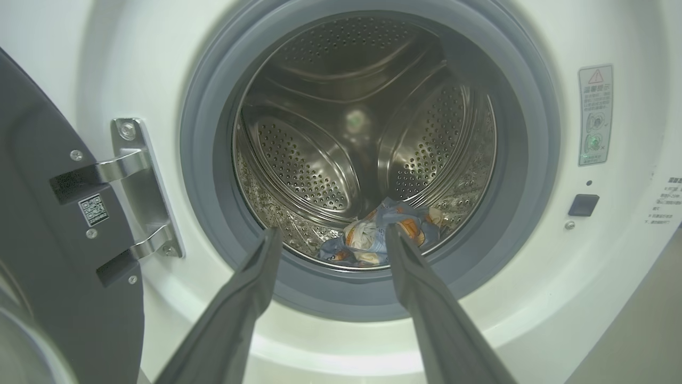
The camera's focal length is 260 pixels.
**The spot at (398, 124) is how far from the camera?**
506 mm

**how far away is the spot at (522, 295) from the steel drum seen at (330, 138)**
383 mm

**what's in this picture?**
A two-fingered gripper is reaching toward an open front-load washing machine with a crumpled blue, orange and white cloth at the bottom of its metal drum.

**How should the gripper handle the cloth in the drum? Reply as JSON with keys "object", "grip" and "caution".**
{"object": "patterned cloth", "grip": "pinch a raised fold between both fingers", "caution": "pull it out slowly and keep clear of the door seal"}

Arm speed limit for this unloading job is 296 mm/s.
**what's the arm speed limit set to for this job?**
The arm speed limit is 296 mm/s.

**I'm trying to figure out if the spot at (619, 138) or the steel drum seen at (330, 138) is closer to the camera. Which?**
the spot at (619, 138)

**The spot at (127, 167) — depth?**
198 mm

